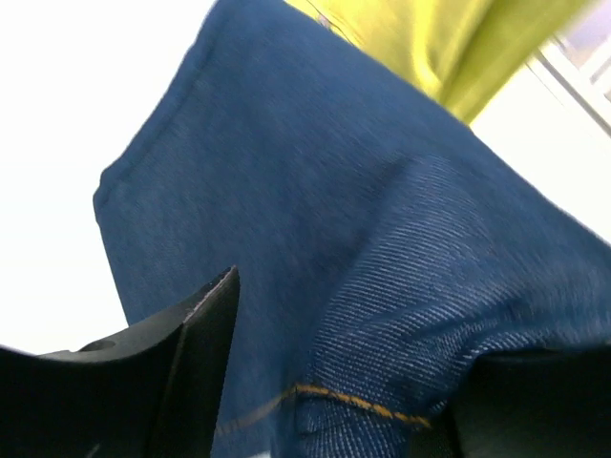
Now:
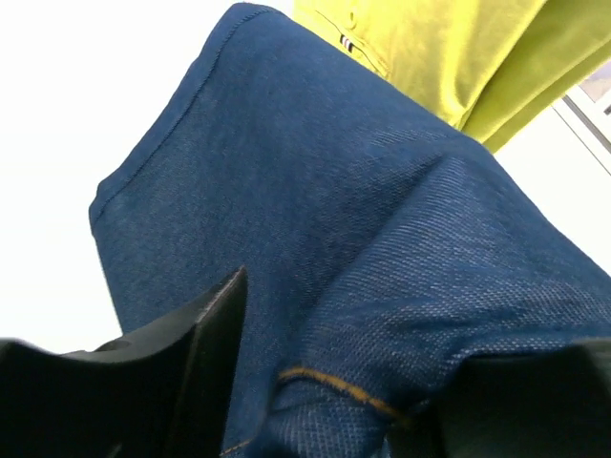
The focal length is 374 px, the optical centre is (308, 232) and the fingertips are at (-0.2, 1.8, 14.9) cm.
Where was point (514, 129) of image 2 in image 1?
[488, 95]
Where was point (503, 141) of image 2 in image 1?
[479, 109]
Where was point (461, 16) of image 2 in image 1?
out of view
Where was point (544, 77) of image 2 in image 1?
[513, 40]
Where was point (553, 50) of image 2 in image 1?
[519, 11]
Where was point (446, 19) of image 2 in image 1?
out of view
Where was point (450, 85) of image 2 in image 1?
[421, 54]
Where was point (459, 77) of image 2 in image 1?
[431, 45]
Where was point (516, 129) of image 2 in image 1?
[491, 94]
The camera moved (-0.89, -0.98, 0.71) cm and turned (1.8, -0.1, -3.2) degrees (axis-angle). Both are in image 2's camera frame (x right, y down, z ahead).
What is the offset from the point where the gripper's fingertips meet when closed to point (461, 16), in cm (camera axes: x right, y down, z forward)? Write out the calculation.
Same point in image 1: out of view, so can't triangulate
Depth ≈ 19.4 cm
Right of the camera = (x - centre x) · depth / focal length = (461 - 308) · 19.4 / 374 = 7.9 cm
Down from the camera = (y - centre y) · depth / focal length = (16 - 232) · 19.4 / 374 = -11.2 cm
From the fingertips = (right, down, depth) - fingertips = (7.9, -11.2, 19.4) - (-0.2, 1.8, 14.9) = (8.1, -13.0, 4.5) cm
Between the fingers? no
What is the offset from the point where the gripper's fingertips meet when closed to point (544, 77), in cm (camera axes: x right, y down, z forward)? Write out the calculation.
Same point in image 1: (513, 40)
Lens distortion: small
Without the rotation = (513, 40) rotated by (-1.8, 0.1, 3.2) degrees = (521, 66)
Shift in x = 521 - 544 = -23 px
Pixels from centre = 521 - 308 = 213 px
Depth = (focal length · move right - pixels from centre · move ahead) / shift = (374 · (-0.89) - 213 · 0.71) / (-23) = (-332.86 - 151.23) / (-23) = -484.09 / (-23) = 21.0 cm
Right of the camera ≈ 13.4 cm
Down from the camera ≈ -8.8 cm
From the fingertips = (right, down, depth) - fingertips = (13.4, -8.8, 21.0) - (-0.2, 1.8, 14.9) = (13.6, -10.6, 6.1) cm
Between the fingers? no
